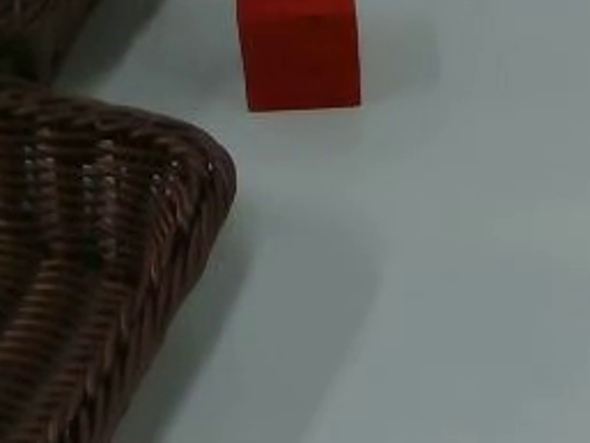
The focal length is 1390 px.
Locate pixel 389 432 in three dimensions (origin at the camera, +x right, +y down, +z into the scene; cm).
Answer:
(3.2, 7.3, 48.0)

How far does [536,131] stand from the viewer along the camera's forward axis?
59.2 centimetres

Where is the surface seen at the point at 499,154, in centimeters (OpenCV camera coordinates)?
(8.5, -2.8, 58.2)

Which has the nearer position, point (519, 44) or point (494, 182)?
point (494, 182)

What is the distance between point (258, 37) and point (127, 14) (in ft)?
0.35

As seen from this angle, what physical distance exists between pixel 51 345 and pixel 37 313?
1.8 cm

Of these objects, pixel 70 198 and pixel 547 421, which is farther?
pixel 70 198

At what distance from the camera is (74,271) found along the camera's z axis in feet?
1.73

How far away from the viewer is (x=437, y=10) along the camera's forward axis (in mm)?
658

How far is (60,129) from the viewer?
0.52 metres

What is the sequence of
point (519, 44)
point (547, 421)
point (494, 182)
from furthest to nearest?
point (519, 44)
point (494, 182)
point (547, 421)

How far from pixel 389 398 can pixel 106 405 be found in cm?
10.9

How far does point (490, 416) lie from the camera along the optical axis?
0.48 meters

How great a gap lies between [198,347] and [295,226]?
0.07 m

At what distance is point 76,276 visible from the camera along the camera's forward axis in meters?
0.53

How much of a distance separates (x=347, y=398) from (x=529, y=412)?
6.4 centimetres

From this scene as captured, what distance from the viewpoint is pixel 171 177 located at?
1.636 feet

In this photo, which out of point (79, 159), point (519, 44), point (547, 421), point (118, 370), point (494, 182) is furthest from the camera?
point (519, 44)

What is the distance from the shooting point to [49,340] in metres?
0.50

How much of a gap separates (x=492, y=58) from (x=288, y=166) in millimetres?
113

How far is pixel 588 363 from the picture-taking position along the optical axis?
0.49m

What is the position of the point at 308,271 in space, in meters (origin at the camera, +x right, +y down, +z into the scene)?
(0.005, 0.019, 0.540)
